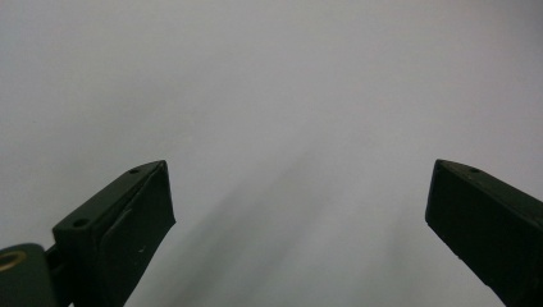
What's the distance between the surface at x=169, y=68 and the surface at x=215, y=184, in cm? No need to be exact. 8cm
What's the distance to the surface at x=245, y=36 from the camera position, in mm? 195mm
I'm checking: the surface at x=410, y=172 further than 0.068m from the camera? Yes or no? yes
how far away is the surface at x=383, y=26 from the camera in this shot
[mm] 225mm
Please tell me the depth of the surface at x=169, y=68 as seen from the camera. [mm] 173mm
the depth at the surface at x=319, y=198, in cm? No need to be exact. 15cm
